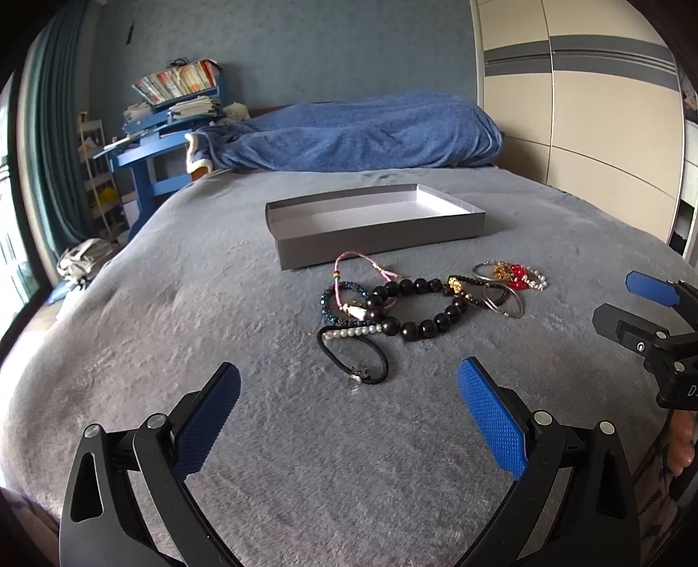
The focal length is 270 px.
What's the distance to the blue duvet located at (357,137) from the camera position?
Around 0.974 m.
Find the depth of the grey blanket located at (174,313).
Roughly 0.230 m from the viewpoint.
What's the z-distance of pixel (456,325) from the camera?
Estimated at 0.203 m.
